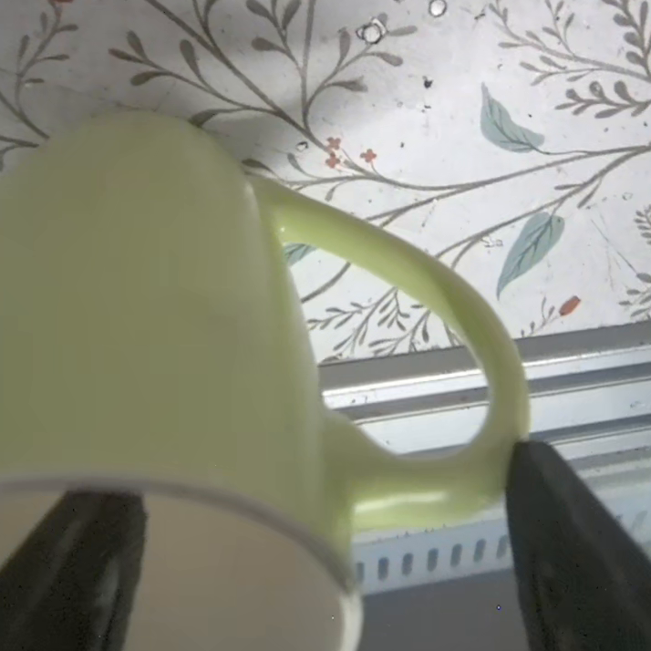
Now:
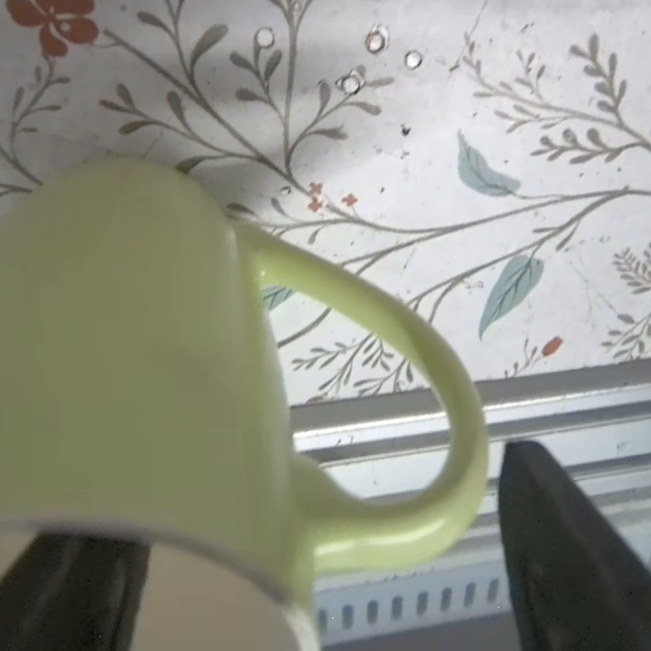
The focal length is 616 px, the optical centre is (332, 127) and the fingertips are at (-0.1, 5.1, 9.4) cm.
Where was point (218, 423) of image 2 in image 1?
[246, 381]
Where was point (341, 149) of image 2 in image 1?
[360, 101]
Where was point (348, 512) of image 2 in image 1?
[387, 469]
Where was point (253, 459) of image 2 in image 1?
[284, 416]
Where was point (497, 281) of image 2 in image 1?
[516, 239]
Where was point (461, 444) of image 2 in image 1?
[501, 399]
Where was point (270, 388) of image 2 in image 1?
[297, 346]
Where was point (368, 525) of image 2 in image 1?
[408, 481]
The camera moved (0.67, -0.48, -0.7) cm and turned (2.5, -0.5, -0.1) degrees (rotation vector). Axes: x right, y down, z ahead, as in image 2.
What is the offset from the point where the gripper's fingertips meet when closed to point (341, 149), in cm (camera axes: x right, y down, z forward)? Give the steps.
Same point in image 1: (360, 101)
Lens distortion: small
Corrected for the turn = (360, 101) rotated by (-2.5, 0.5, 0.1) degrees = (365, 128)
Disparity in x = 365 - 341 = 24 px
Pixels from centre = 365 - 332 = 33 px
Depth = (focal length × move right - pixels from centre × move ahead) / disparity = (616 × 0.67 - 33 × (-0.7)) / 24 = (412.72 - (-23.1)) / 24 = 435.82 / 24 = 18.2 cm
Right of the camera = (x - centre x) × depth / focal length = (341 - 332) × 18.2 / 616 = 0.3 cm
Down from the camera = (y - centre y) × depth / focal length = (149 - 127) × 18.2 / 616 = 0.6 cm
From the fingertips = (right, down, depth) - fingertips = (0.3, 0.6, 18.2) - (-0.1, 5.1, 9.4) = (0.4, -4.5, 8.8) cm
Would the fingertips close on that exact spot? no
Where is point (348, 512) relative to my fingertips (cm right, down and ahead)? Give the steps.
Same point in image 1: (387, 469)
Lens distortion: small
Corrected for the turn = (387, 469) rotated by (-2.5, 0.5, 0.1) degrees = (393, 505)
Disparity in x = 393 - 348 = 45 px
Pixels from centre = 393 - 332 = 61 px
Depth = (focal length × move right - pixels from centre × move ahead) / disparity = (616 × 0.67 - 61 × (-0.7)) / 45 = (412.72 - (-42.7)) / 45 = 455.42 / 45 = 10.1 cm
Right of the camera ≈ 0.3 cm
Down from the camera ≈ 5.9 cm
From the fingertips = (right, down, depth) - fingertips = (0.3, 5.9, 10.1) - (-0.1, 5.1, 9.4) = (0.4, 0.8, 0.7) cm
Would the fingertips close on that exact spot? maybe
